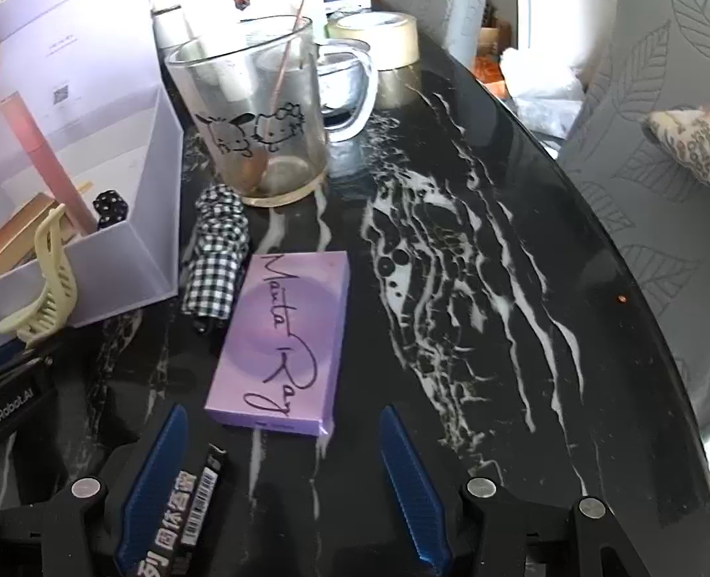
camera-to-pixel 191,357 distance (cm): 18.6
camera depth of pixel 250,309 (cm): 18.2
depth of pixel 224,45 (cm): 21.3
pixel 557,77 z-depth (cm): 154.6
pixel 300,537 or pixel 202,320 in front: pixel 300,537
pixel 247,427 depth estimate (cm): 16.1
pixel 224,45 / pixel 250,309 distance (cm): 17.2
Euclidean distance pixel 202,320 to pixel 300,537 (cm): 11.0
